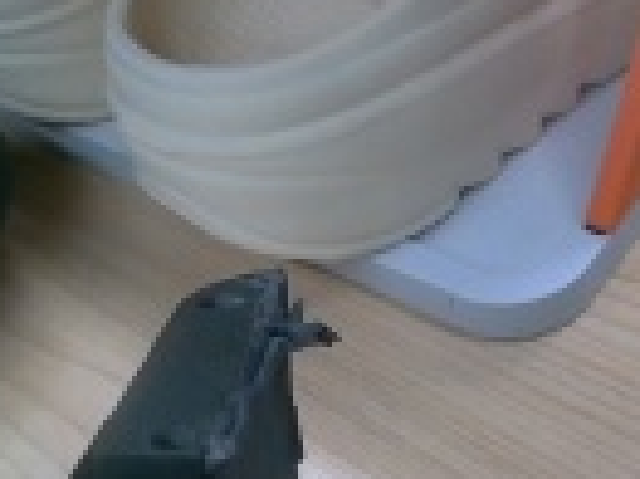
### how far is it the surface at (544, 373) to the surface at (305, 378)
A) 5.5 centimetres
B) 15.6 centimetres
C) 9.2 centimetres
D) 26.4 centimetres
A)

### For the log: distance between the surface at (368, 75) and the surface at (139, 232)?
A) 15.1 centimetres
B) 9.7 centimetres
B)

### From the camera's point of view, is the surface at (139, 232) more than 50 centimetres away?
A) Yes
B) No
B)

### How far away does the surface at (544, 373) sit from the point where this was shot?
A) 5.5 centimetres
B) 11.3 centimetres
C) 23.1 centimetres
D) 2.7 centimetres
C)

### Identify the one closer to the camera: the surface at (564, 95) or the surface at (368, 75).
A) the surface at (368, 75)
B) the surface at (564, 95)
A)

